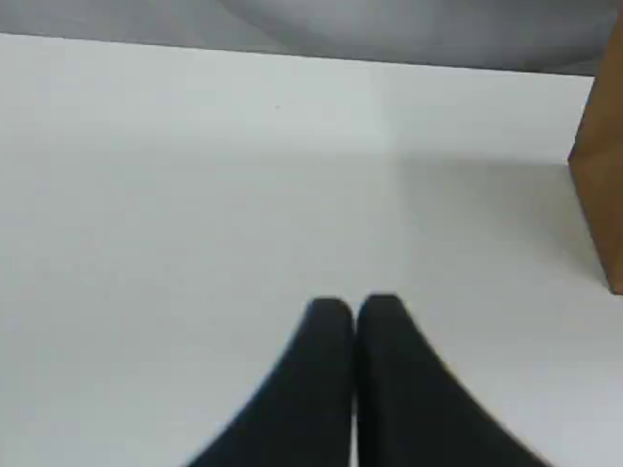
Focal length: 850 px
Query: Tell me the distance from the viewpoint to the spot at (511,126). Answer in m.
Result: 0.586 meters
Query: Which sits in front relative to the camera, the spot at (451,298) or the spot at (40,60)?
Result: The spot at (451,298)
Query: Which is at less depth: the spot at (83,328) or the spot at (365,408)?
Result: The spot at (365,408)
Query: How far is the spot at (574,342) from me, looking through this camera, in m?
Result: 0.399 meters
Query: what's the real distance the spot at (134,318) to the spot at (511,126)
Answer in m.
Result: 0.314 meters
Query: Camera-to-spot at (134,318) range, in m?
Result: 0.391 meters
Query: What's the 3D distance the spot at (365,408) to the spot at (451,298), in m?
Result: 0.330 meters
